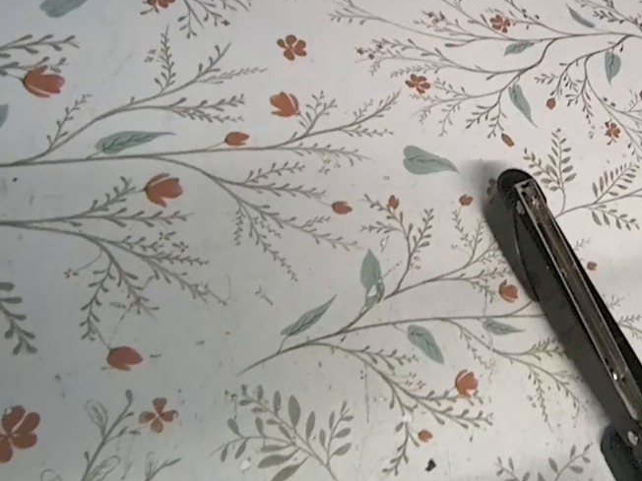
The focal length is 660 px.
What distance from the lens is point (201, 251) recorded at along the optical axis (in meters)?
0.341

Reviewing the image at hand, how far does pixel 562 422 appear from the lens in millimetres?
326

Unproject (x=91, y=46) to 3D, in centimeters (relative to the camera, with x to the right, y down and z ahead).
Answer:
(-10.7, -9.3, 38.0)

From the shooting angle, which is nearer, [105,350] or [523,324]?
[105,350]

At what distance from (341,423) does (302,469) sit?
0.022m

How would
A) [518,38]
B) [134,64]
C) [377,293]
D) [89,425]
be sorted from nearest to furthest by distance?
[89,425] → [377,293] → [134,64] → [518,38]

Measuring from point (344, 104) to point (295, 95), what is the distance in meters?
0.026

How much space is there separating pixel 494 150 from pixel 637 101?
0.446 ft

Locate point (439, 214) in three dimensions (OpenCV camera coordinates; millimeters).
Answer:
(65, -13, 368)

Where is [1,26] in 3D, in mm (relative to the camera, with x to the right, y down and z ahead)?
(-144, -100, 377)

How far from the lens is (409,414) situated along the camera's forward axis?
0.320m

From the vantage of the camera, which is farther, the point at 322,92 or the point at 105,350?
the point at 322,92

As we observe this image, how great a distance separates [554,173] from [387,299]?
13.6 centimetres

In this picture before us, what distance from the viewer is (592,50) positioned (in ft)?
1.483

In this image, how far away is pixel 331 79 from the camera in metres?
0.397

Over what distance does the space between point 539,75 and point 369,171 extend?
0.482ft

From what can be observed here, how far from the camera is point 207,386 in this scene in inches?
12.43

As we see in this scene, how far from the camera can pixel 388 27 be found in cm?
42.2

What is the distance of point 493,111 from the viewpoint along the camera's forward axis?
40.7 cm

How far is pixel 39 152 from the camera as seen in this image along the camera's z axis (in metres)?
0.352

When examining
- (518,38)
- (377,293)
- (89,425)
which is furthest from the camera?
(518,38)

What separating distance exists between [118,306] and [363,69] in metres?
0.175

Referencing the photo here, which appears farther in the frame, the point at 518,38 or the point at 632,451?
the point at 518,38
